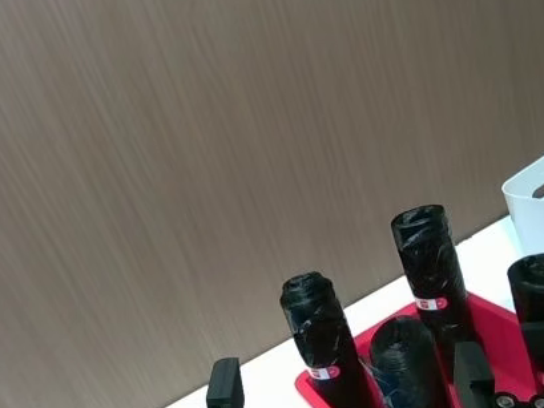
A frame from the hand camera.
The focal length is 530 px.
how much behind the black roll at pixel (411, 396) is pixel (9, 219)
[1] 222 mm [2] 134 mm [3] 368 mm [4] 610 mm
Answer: [1] 222 mm
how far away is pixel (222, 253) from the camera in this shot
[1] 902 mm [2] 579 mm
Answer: [2] 579 mm
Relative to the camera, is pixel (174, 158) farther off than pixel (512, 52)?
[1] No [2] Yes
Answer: [1] No
